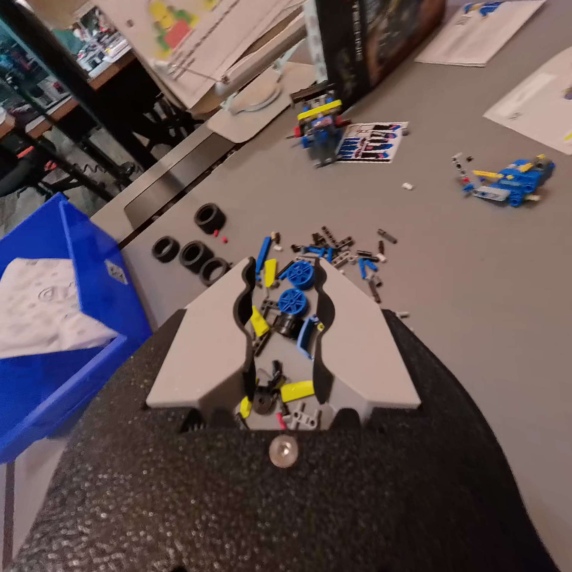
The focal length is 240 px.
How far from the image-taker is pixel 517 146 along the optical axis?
0.262 meters

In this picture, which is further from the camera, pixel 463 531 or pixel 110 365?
pixel 110 365

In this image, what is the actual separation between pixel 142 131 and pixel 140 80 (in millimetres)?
421

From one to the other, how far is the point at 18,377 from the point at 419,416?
0.496m

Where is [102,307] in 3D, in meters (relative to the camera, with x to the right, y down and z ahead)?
(-0.199, 0.023, 0.259)

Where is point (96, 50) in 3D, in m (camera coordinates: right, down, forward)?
(-0.971, -1.206, 1.229)

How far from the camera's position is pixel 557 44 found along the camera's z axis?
0.988 feet

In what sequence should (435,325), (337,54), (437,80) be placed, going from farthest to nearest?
(437,80) → (337,54) → (435,325)

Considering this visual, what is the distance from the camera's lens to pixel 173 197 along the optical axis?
452mm

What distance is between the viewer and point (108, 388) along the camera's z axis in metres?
0.066

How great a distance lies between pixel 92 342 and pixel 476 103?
22.21 inches

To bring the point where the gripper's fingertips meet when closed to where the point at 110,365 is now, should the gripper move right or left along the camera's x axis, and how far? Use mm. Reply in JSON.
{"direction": "left", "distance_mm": 198}

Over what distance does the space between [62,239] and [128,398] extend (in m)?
0.497

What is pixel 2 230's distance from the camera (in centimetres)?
265.9

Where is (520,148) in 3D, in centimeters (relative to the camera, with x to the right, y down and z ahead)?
(25.3, -14.8, 25.9)

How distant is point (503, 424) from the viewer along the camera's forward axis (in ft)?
0.568

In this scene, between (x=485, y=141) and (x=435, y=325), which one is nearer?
(x=435, y=325)

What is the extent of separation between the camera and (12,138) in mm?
1209

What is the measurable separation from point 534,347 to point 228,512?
0.248 meters

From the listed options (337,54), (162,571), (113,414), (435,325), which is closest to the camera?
(162,571)

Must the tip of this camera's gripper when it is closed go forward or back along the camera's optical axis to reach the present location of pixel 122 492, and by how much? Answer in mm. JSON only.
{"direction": "back", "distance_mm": 109}

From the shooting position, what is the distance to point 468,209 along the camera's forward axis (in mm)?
250

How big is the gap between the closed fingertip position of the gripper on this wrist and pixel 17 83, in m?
1.657

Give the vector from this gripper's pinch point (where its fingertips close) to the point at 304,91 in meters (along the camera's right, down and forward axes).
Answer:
(0.025, -0.246, 0.169)

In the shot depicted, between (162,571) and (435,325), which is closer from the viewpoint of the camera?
(162,571)

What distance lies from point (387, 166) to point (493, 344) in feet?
0.775

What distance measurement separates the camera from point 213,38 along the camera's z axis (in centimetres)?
32.7
